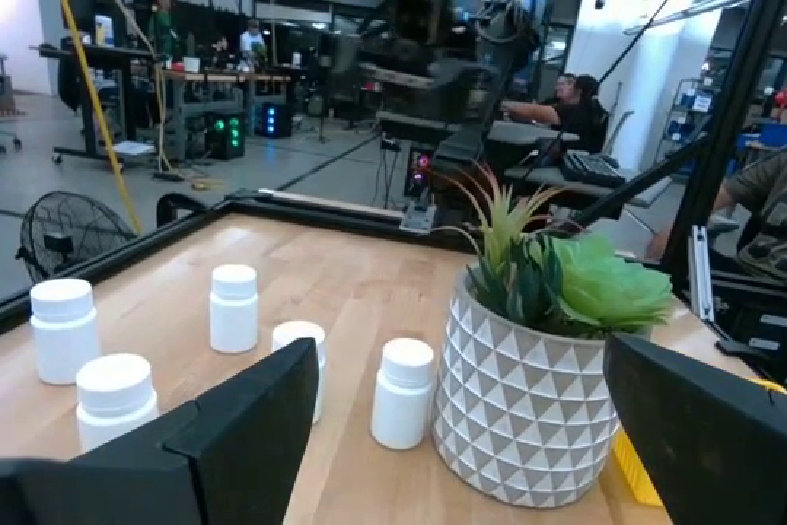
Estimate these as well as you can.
(1) In comparison with the potted plant, is the bottle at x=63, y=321 positioned left or right in the photo?
Solution: left
(2) Reply with right or left: which side of the white faceted pot at x=525, y=417 is the bottle on in the image?
Solution: left
(3) with the white faceted pot at x=525, y=417 as reference, is the potted plant up or down in the image
Solution: up
